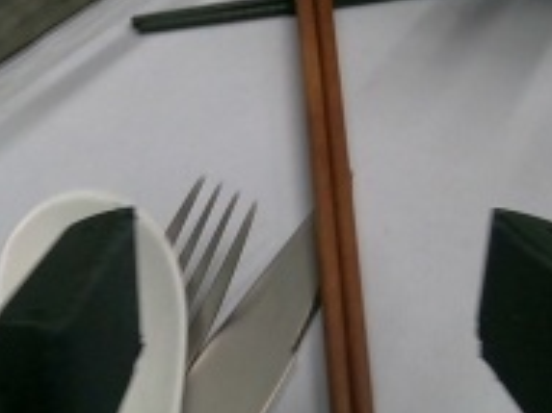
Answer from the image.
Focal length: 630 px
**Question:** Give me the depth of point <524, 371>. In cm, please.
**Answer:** Roughly 8.6cm

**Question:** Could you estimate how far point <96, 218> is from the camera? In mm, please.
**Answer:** Roughly 94mm

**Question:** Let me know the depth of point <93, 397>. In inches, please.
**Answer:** Roughly 2.9in

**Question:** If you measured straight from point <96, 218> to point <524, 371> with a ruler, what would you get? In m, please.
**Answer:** Roughly 0.065m

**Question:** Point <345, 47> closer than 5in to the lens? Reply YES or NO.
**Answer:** NO

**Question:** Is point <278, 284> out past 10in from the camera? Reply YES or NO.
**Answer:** NO

